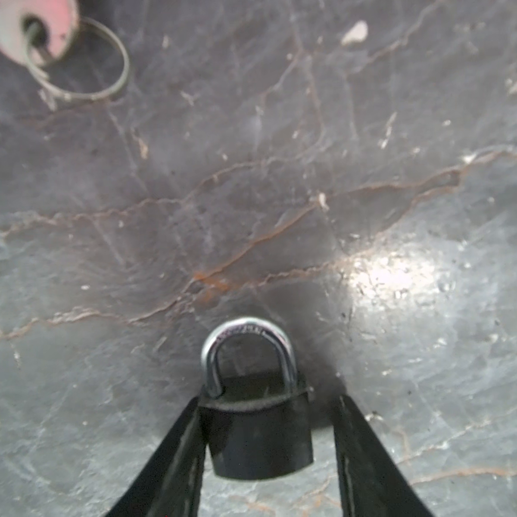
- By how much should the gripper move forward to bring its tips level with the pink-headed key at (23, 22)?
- About 0.009 m
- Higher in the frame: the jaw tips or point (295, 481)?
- The jaw tips
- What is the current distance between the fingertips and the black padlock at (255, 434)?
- About 0.015 m
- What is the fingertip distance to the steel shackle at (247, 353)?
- About 0.022 m
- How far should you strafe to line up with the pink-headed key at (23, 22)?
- Left: 0.047 m
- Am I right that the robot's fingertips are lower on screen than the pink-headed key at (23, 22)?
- Yes
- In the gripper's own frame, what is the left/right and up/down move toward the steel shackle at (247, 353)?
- Left: 0.006 m and up: 0.021 m
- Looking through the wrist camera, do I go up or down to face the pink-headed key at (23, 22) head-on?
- Up
